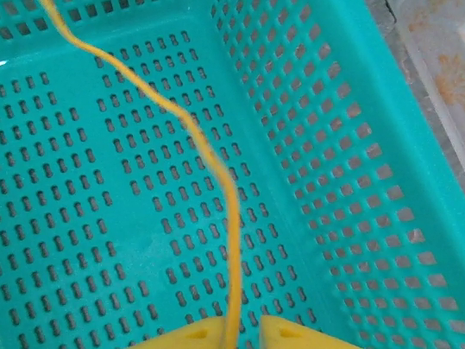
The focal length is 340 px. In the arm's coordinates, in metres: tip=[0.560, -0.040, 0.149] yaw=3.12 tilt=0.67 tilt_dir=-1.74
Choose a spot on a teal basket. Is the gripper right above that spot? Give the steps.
Teal basket: at (95, 224)
Going straight down, the gripper lands at: (220, 300)
Gap right in the image ≈ -0.078 m
Gap up in the image ≈ 0.046 m
Image right, in the arm's axes = (cos(yaw), sin(yaw)) = (cos(3.12), sin(3.12)) = (-1.000, 0.022)
Image up, in the arm's axes = (-sin(yaw), cos(yaw)) = (-0.022, -1.000)
Move = gap right × image right + gap up × image up = -0.078 × (-1.000, 0.022) + 0.046 × (-0.022, -1.000) = (0.077, -0.048) m
New position = tip + move = (0.560, -0.040) + (0.077, -0.048) = (0.637, -0.088) m
Length of the move = √(0.077² + (-0.048)²) = 0.091 m
Lined up (within 0.02 m)? 0.091 ≥ 0.02, so no
